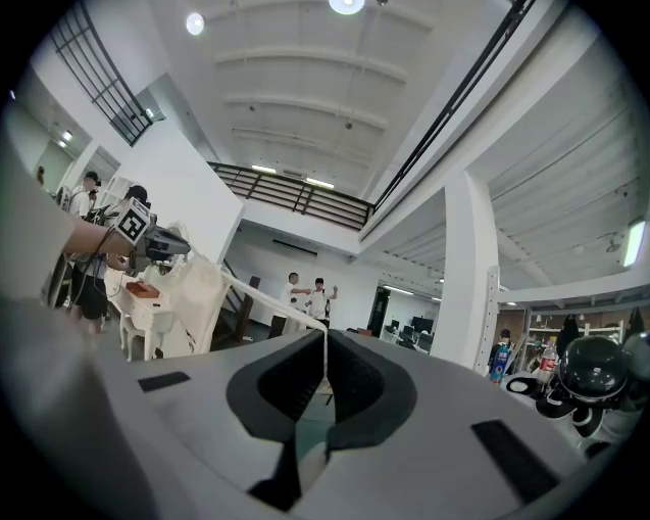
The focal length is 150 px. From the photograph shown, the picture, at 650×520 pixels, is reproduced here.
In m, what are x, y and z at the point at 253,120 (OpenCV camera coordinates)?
(-2.455, -4.716, 3.879)

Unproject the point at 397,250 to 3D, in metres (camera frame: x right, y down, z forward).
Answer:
(1.476, -0.182, 2.984)

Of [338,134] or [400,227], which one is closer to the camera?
[400,227]

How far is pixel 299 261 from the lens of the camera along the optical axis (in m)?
4.201

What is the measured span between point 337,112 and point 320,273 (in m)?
4.508

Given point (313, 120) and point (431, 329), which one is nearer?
point (313, 120)

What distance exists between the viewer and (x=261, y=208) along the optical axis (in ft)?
9.998

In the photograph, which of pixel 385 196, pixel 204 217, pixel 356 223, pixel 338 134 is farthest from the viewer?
pixel 338 134

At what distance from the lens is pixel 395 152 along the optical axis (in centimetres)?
296.7

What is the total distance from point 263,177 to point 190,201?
90.03 inches

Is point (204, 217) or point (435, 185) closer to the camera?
point (435, 185)

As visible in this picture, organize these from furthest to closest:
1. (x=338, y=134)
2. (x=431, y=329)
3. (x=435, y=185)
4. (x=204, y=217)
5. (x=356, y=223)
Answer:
1. (x=431, y=329)
2. (x=338, y=134)
3. (x=356, y=223)
4. (x=204, y=217)
5. (x=435, y=185)

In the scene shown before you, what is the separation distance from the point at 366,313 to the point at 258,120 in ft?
23.174

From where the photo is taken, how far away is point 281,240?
4.107 metres

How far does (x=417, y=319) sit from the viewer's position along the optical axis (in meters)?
5.102

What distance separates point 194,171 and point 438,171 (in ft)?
9.085

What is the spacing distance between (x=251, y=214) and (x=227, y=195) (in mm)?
1542

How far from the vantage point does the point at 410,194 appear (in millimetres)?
1437

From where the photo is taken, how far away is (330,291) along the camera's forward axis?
13.641 feet

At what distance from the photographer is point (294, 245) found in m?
4.043

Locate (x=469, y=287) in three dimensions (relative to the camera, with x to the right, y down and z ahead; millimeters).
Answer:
(700, 140, 582)

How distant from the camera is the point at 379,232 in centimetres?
219.2

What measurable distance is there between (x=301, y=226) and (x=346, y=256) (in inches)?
70.85
